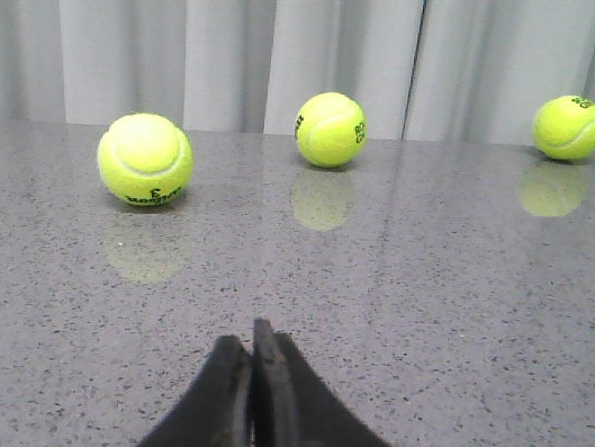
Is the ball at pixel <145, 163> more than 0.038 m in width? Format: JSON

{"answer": true}

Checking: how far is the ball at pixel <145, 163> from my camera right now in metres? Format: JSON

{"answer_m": 0.375}

